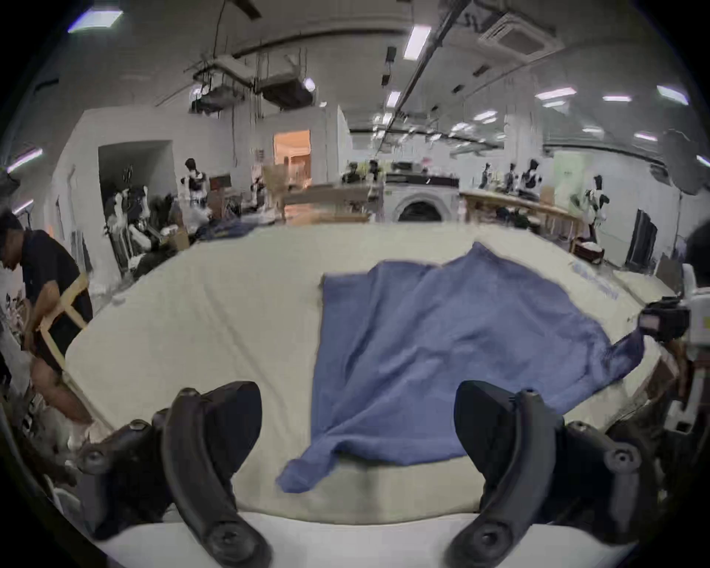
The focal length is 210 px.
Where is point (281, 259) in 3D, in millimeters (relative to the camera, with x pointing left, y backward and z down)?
(230, -629, -78)

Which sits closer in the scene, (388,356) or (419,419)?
(419,419)

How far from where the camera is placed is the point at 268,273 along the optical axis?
537 mm

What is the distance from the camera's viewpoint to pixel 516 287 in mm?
418

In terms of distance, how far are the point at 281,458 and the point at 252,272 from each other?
0.49 meters

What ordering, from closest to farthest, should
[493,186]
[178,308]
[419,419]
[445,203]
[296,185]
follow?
[419,419]
[178,308]
[445,203]
[296,185]
[493,186]

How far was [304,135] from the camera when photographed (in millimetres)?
5112

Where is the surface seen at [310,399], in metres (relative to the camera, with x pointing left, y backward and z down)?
(0.055, -0.233, 0.142)

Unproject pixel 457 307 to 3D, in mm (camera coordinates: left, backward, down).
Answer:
(-194, -371, 44)

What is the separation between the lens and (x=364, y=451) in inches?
6.64

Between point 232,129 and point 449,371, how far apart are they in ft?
22.89

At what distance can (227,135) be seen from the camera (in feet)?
13.98

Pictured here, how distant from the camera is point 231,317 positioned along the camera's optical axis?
1.212 feet

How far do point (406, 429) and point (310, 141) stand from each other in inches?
265.33

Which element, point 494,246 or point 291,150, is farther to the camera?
point 291,150

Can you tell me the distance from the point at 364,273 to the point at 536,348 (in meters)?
0.40

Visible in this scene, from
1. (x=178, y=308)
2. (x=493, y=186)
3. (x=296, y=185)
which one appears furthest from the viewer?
(x=493, y=186)

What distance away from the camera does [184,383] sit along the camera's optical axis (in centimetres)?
22.4

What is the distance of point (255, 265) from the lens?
1.929 ft

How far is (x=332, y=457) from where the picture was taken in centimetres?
16.5

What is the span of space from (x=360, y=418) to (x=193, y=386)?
0.24 meters

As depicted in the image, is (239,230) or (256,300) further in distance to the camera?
(239,230)

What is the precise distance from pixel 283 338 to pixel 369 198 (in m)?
1.50
